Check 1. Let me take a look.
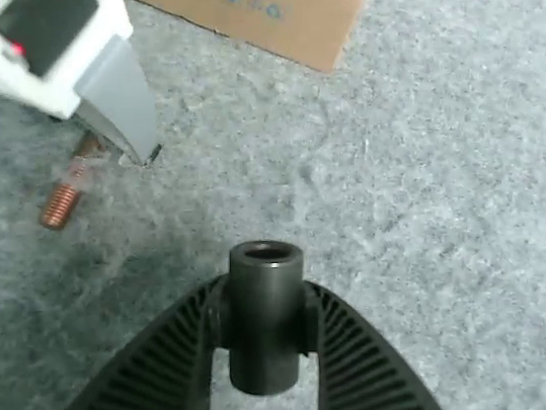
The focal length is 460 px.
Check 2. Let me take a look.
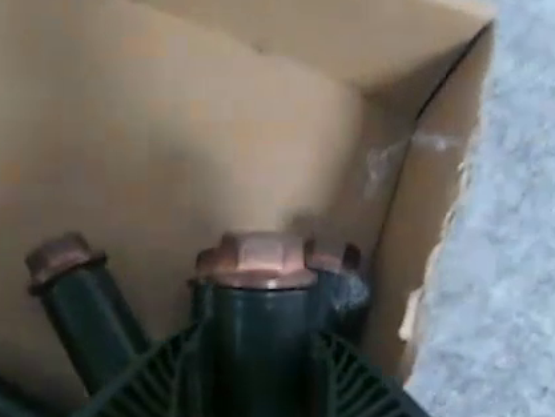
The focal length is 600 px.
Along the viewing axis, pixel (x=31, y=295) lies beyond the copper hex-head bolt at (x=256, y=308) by 5.7 centimetres.
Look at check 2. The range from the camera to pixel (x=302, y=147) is 18.9 centimetres.
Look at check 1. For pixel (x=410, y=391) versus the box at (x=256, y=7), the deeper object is the box at (x=256, y=7).
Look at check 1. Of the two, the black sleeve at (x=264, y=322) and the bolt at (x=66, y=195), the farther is the bolt.
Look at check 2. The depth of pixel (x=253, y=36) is 18.6 centimetres.
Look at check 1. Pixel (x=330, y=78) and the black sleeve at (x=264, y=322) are 17.0 centimetres apart.
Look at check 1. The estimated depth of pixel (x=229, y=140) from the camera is 21.3 centimetres.
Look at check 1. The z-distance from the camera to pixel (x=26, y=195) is 18.3 centimetres.
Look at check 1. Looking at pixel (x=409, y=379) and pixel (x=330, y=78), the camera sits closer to pixel (x=409, y=379).
